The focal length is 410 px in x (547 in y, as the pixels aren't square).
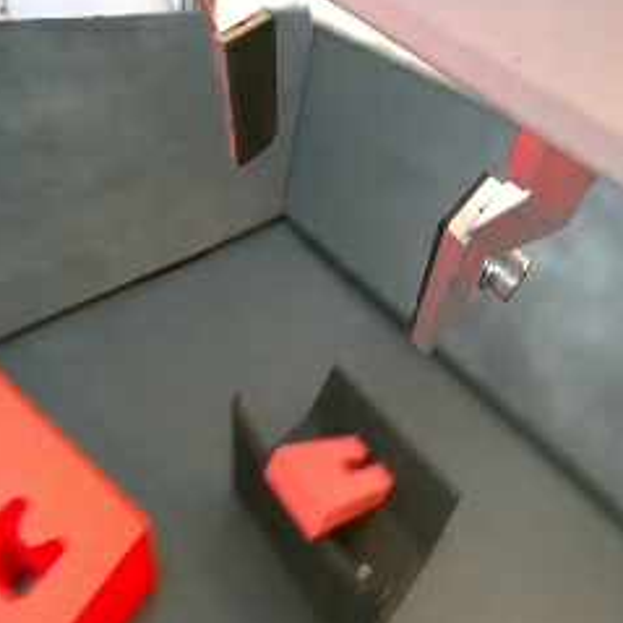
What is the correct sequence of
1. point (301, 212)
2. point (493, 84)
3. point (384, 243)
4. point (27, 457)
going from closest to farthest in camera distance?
1. point (493, 84)
2. point (27, 457)
3. point (384, 243)
4. point (301, 212)

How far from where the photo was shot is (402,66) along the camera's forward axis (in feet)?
1.64

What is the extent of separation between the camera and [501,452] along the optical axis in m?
0.35

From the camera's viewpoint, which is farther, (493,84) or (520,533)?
(520,533)

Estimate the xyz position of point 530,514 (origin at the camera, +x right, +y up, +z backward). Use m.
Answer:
(0.170, -0.119, -0.319)

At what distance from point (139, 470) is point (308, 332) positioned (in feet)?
0.60

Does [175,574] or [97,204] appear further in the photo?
[97,204]

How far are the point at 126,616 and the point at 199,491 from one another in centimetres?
7.5

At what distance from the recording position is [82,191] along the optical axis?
38.8cm

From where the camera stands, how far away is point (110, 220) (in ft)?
1.32

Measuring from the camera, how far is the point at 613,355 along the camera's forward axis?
346 millimetres

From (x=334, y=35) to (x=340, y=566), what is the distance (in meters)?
0.52

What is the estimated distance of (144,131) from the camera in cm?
42.8

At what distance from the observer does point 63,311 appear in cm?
37.5

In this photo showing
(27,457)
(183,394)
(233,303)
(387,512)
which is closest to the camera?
(27,457)

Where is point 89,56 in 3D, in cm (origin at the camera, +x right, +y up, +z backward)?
(-22.3, 19.3, -40.1)

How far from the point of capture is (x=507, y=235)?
9.6 cm

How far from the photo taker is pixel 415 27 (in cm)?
7.5

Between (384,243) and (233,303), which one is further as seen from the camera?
(384,243)

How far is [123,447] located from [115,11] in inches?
32.00

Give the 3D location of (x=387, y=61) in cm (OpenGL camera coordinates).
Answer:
(9.5, 23.6, -51.0)

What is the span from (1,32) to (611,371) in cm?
58.1

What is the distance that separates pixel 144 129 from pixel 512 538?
1.453 feet
